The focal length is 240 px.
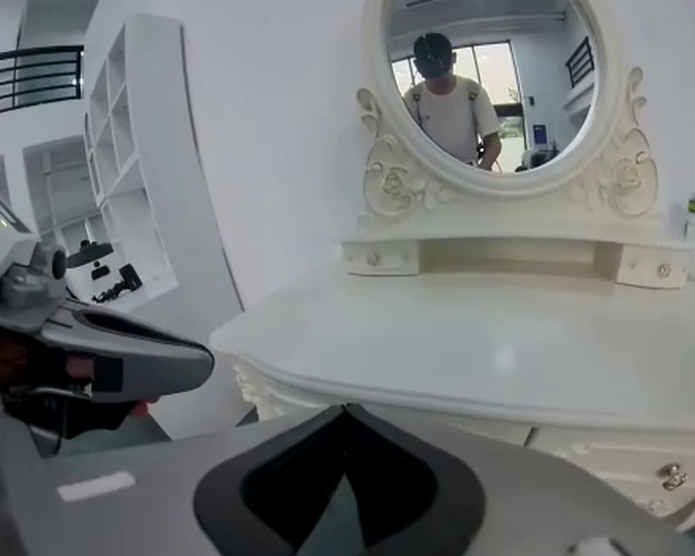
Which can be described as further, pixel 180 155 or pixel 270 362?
pixel 180 155

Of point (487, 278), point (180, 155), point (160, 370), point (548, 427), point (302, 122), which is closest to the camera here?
point (160, 370)

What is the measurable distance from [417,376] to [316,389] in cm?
11.3

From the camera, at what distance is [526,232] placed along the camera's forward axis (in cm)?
34.5

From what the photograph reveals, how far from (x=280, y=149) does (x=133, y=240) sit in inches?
45.83

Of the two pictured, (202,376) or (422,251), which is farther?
(422,251)

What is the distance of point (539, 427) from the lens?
16.1 centimetres

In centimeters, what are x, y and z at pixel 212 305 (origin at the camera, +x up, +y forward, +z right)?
(-11.3, 93.4, -57.5)

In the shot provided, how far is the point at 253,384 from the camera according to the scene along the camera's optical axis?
404 millimetres

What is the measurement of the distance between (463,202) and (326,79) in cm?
45.9

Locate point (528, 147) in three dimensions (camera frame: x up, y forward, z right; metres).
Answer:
(0.269, 0.382, 0.364)

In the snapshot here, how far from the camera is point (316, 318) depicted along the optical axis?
384 mm

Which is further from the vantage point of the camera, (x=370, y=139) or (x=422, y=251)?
(x=370, y=139)

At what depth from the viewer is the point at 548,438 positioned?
166mm

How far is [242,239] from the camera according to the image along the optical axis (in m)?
0.895

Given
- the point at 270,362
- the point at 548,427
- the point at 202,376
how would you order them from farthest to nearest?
the point at 270,362 > the point at 548,427 > the point at 202,376

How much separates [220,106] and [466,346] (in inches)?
40.23

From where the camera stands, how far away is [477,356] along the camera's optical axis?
0.236 meters

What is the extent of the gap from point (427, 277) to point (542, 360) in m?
0.277

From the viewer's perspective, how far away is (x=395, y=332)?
31.0 cm

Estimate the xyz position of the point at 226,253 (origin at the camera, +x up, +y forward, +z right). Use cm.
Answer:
(11.0, 98.0, -52.7)

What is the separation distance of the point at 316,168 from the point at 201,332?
787mm

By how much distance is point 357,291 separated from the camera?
1.495 ft
